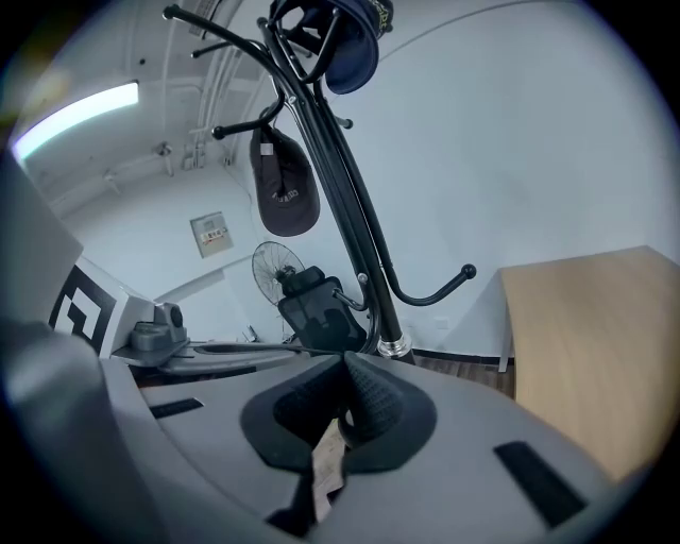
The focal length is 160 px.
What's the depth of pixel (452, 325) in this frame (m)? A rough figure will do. 1.03 metres
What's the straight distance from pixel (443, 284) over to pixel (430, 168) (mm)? 714 millimetres
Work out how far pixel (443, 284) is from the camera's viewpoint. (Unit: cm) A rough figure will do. 96 centimetres
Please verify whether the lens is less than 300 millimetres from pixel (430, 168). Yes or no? no
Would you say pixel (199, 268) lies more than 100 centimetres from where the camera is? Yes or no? yes
